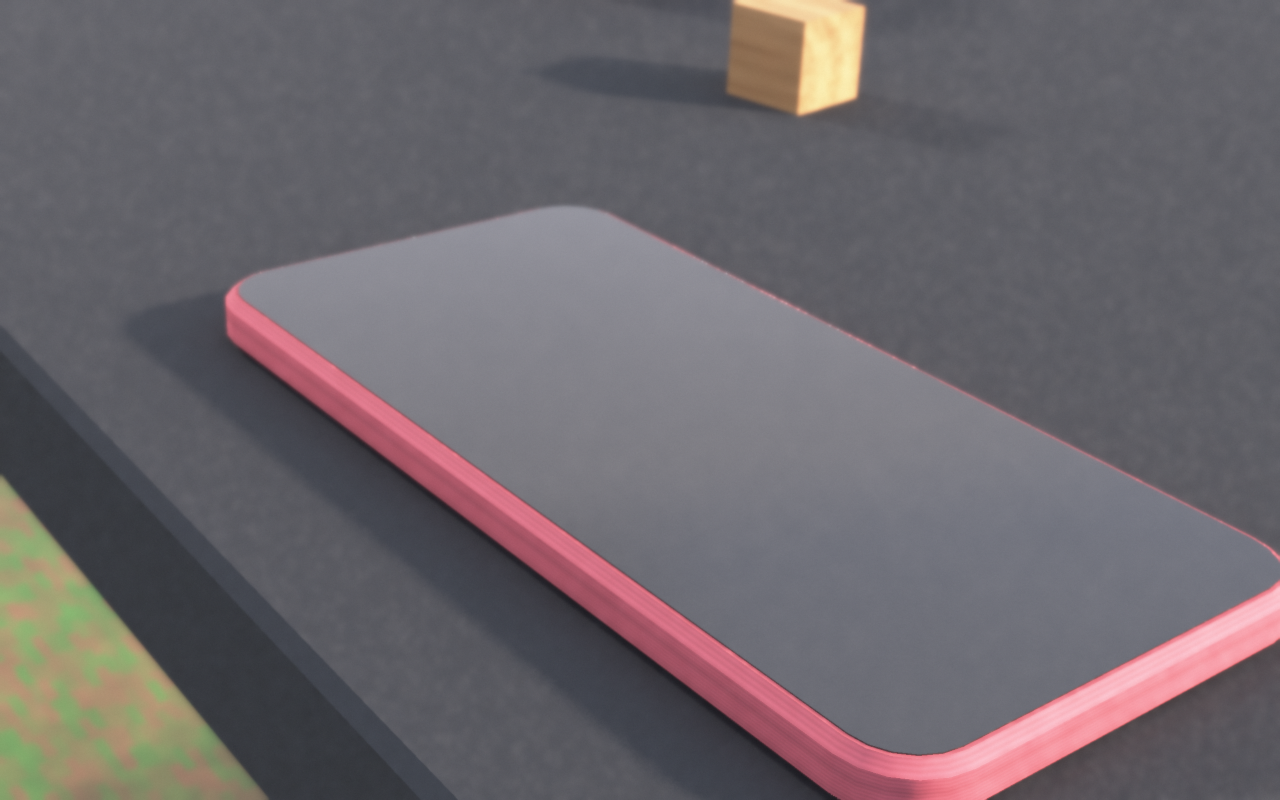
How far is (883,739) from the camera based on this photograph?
18.9 cm

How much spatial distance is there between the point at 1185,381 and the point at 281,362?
140mm

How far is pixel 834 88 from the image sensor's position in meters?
0.411

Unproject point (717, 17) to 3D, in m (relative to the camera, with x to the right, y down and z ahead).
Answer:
(0.020, -0.099, 0.476)

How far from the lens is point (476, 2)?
47.9cm

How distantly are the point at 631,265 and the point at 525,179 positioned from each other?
0.216 feet

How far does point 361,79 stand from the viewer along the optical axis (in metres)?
0.414

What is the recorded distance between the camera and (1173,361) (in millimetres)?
296

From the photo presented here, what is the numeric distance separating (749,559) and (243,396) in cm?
9.0

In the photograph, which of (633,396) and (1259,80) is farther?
(1259,80)

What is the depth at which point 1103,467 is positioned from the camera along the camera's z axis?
245 mm

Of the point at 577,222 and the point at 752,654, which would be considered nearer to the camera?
the point at 752,654

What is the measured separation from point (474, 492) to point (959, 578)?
62 millimetres

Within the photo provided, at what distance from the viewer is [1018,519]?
0.759ft

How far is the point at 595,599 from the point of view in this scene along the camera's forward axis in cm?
21.9

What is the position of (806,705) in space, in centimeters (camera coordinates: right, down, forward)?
(1.8, 3.2, 19.4)

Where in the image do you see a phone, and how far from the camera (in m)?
(769, 499), 0.233 m

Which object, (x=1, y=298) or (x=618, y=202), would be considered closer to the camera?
(x=1, y=298)
